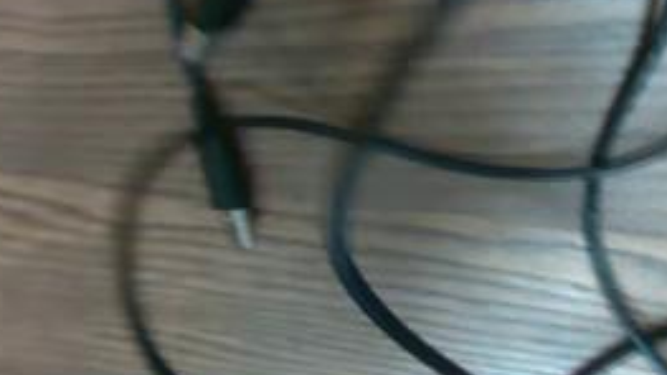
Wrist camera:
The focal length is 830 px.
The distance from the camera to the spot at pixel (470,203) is 10.5 inches.
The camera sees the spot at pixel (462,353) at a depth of 11.2 inches.
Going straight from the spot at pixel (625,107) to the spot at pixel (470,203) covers 2.3 inches.
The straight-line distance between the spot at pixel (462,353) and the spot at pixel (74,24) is 6.4 inches.
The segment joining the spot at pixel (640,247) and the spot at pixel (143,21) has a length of 6.8 inches.
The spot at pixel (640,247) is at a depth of 10.2 inches.
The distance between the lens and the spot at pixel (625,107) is 9.7 inches.
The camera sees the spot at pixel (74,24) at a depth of 10.8 inches.
